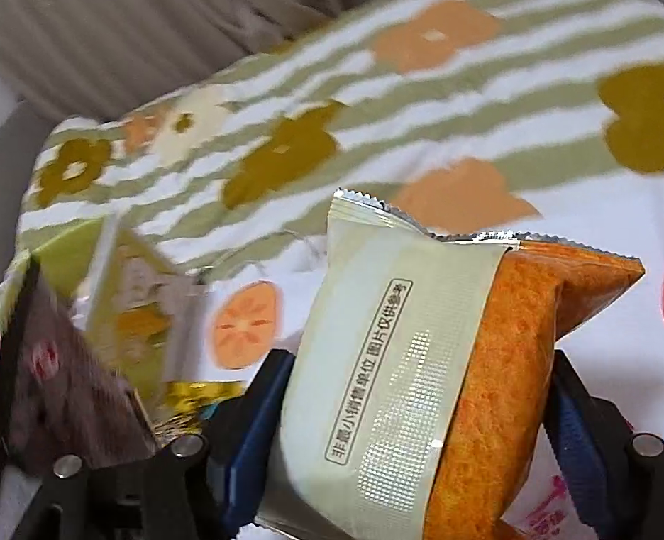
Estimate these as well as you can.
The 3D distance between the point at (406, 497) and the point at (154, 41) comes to 155.8 cm.
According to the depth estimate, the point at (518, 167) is 53.1 cm from the camera.
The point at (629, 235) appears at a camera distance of 23.9 cm.
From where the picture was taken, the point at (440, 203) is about 56.5 cm away.
